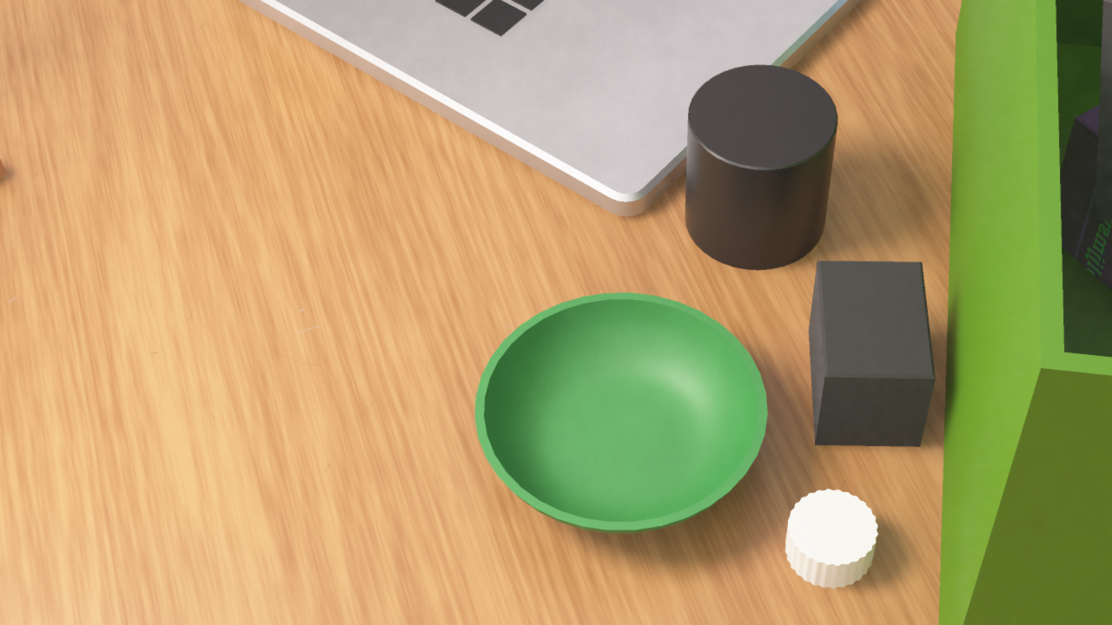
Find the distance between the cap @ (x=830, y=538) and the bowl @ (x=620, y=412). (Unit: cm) ~8.6 cm
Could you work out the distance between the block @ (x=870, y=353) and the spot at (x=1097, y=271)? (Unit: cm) ~11.2 cm
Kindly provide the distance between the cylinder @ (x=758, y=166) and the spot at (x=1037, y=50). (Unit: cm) ~15.0 cm
